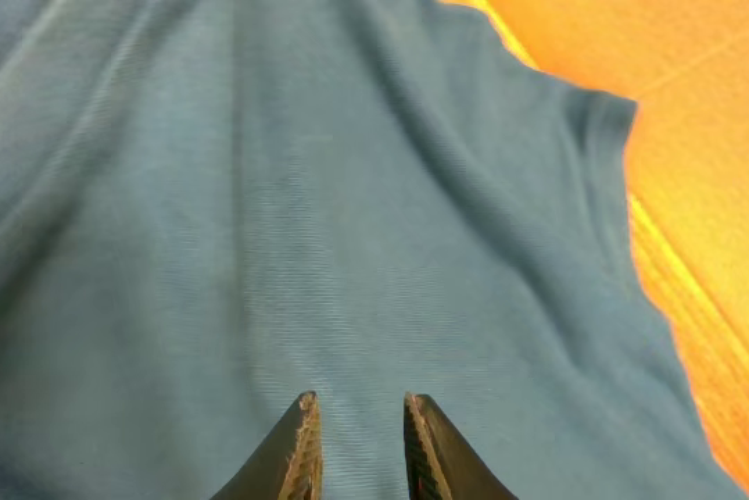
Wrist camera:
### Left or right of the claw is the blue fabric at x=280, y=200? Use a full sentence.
Relative to my fingers, the blue fabric is on my left.

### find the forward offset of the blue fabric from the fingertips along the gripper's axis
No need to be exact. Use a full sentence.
Along where the gripper points, the separation between its tips and the blue fabric is 8 centimeters.

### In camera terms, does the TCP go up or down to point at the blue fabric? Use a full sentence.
Pointing the TCP at the blue fabric means moving it in the image up.

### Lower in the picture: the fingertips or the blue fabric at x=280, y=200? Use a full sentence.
In the picture, the fingertips appear lower than the blue fabric at x=280, y=200.

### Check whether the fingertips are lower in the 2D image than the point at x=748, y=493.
No.

